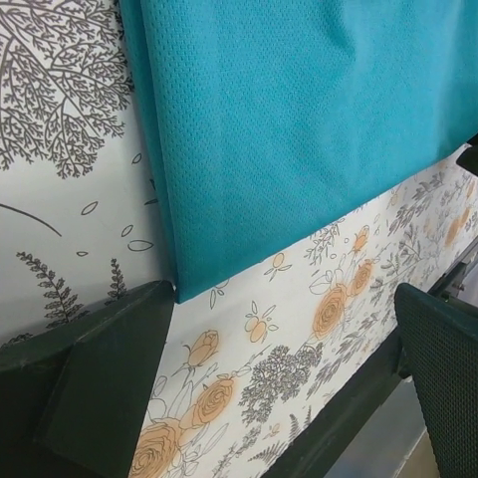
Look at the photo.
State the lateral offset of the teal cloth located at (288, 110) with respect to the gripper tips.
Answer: right by 0.3 centimetres
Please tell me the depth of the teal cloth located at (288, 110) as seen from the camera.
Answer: 15.3 centimetres
